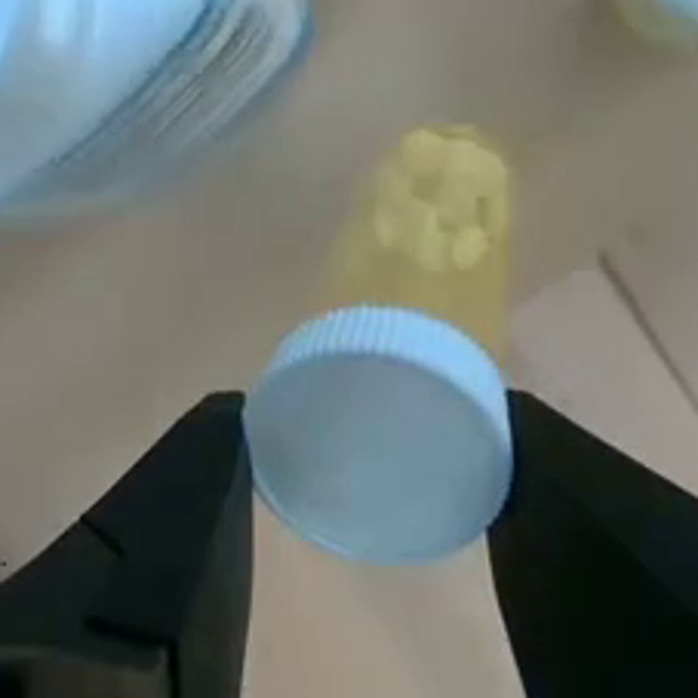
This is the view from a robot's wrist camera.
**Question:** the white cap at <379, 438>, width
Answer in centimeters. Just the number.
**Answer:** 2.4

